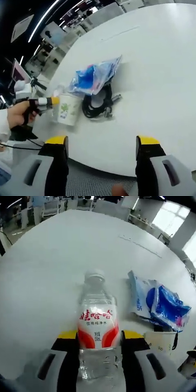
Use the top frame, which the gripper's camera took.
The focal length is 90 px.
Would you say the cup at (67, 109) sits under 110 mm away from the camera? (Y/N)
N

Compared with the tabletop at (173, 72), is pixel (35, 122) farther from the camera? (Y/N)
Y

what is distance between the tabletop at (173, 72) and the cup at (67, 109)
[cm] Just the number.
28.2

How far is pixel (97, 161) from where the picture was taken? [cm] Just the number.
16.8

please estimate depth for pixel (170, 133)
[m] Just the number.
0.112

